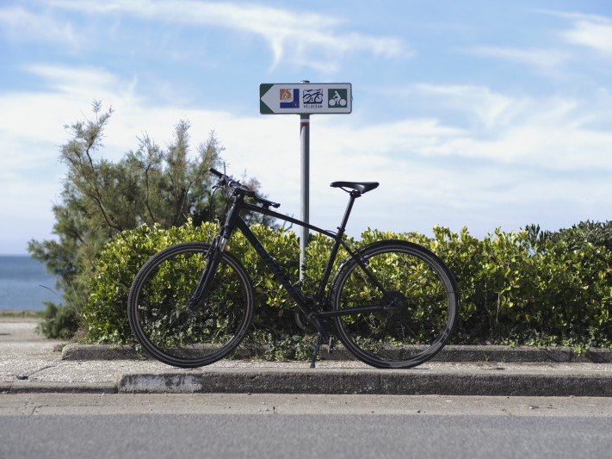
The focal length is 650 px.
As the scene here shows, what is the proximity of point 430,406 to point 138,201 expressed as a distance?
9814mm

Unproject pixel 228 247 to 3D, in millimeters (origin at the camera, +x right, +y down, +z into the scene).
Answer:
(-723, 169, 6061)

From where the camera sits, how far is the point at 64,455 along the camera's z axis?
11.1ft

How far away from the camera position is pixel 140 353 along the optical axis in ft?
18.9

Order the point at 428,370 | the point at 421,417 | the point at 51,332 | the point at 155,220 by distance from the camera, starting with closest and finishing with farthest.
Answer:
the point at 421,417 → the point at 428,370 → the point at 155,220 → the point at 51,332

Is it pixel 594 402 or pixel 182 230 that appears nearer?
pixel 594 402

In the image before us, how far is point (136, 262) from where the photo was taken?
241 inches

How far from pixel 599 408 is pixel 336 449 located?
2164 millimetres

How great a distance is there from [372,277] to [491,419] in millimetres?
1544

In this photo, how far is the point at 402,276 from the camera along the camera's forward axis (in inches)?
230

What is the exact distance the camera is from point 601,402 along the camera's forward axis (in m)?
4.70

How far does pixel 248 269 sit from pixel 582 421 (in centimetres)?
307

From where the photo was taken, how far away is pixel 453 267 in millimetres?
6116

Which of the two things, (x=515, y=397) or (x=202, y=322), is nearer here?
(x=515, y=397)

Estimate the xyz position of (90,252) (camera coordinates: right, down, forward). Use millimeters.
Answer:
(-4522, 489, 13647)

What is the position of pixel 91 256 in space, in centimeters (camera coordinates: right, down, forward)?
(-445, 55, 1348)

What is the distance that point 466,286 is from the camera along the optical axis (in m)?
6.06

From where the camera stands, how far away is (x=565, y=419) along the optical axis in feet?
13.8

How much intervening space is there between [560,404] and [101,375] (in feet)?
11.3

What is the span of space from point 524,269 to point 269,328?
2433 mm

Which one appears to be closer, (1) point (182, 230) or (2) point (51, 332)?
(1) point (182, 230)

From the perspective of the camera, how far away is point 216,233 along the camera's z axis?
5.98m

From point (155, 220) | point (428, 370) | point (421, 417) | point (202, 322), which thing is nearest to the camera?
point (421, 417)
